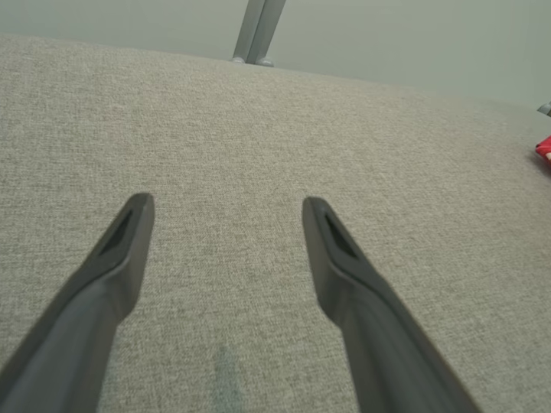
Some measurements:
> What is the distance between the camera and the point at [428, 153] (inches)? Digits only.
12.9
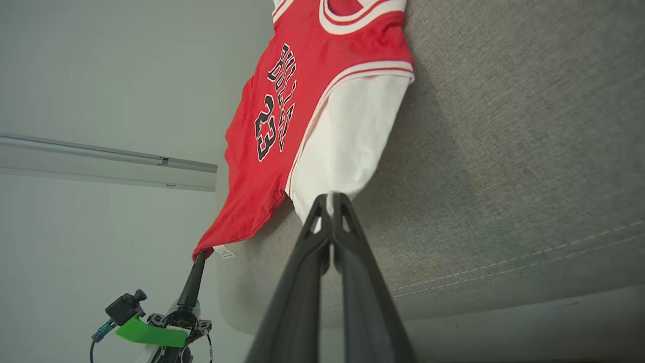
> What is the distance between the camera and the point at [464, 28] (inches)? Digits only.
6.1
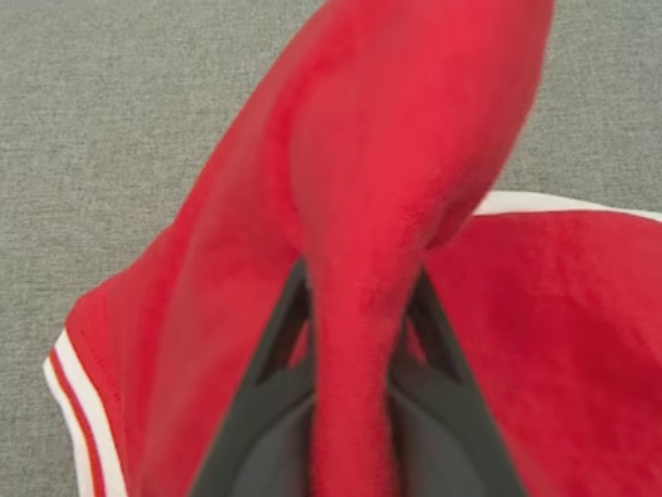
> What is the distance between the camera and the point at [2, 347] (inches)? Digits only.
10.4
